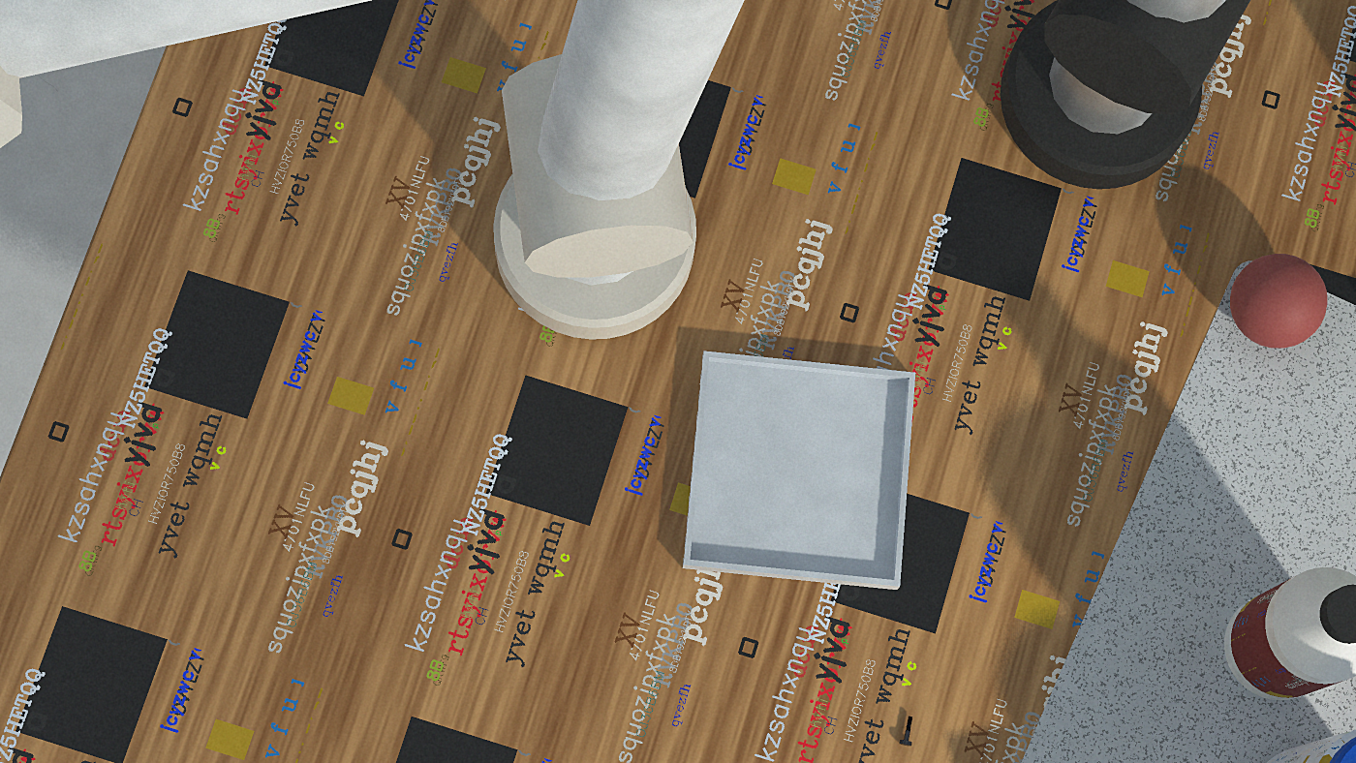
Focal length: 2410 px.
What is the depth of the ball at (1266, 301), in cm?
139.1
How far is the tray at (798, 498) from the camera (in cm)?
146.6
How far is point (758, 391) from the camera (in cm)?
144.0
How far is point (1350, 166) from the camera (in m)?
1.493
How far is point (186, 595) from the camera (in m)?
1.401
